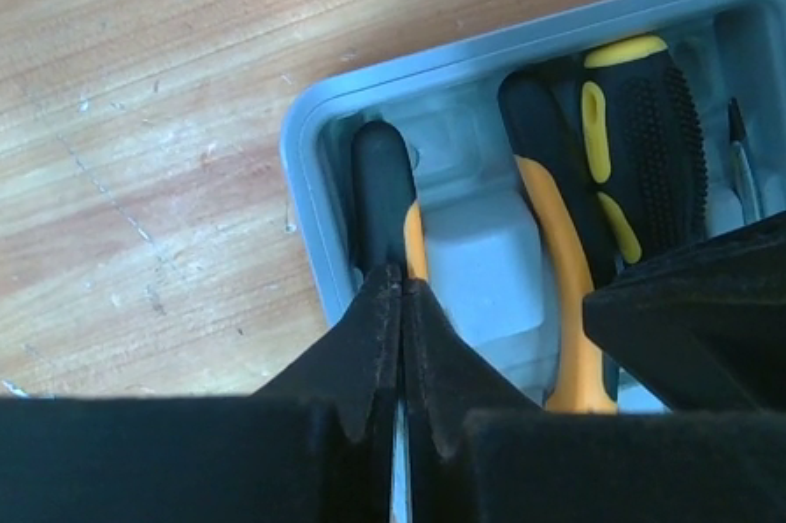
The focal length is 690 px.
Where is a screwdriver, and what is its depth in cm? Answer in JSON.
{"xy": [644, 144], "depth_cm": 14.7}
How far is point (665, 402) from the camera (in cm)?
14.0
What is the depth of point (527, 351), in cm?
17.4
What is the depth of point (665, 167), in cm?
14.8
